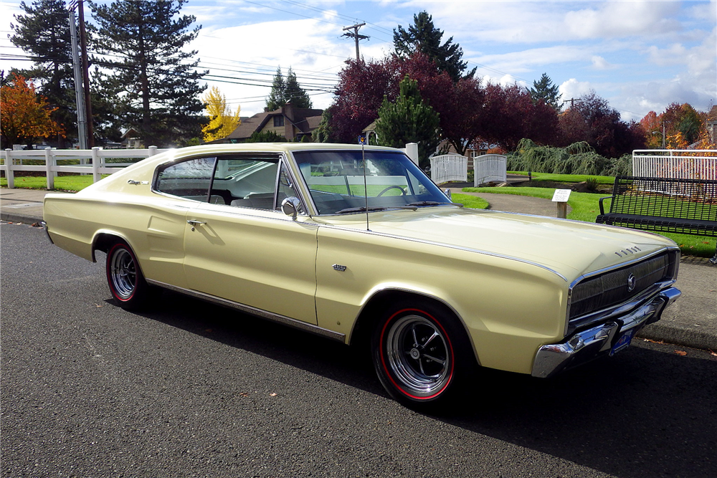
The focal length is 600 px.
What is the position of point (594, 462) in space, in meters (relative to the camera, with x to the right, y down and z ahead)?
(1.18, 1.12, 2.99)

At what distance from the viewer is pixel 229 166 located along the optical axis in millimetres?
4812

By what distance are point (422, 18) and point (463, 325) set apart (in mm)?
59850

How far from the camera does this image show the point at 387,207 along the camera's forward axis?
441cm

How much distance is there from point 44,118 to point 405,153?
121ft

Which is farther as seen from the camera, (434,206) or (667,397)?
(434,206)

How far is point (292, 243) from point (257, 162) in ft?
3.02

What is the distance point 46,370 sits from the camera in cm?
416

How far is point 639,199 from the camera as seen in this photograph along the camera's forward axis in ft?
27.1

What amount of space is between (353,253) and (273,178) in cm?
112

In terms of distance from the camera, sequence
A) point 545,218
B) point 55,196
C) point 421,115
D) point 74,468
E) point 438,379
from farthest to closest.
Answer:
point 421,115 > point 55,196 > point 545,218 > point 438,379 > point 74,468

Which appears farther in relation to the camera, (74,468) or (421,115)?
(421,115)

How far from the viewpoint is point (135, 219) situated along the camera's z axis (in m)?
5.17

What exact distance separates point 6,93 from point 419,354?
38053mm

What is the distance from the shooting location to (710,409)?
3.62 meters

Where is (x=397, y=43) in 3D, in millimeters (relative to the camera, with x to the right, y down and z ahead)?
(4036, -20217, 61562)

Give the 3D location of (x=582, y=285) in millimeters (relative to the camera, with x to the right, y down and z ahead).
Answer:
(1160, 241, 3086)

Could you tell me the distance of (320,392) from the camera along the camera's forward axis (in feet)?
12.5

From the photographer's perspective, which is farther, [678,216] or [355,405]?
[678,216]

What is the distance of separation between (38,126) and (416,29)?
37.1 metres

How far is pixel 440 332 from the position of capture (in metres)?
3.36

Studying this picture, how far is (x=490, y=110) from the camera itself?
39.9 metres

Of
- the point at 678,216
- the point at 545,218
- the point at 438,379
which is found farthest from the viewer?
the point at 678,216
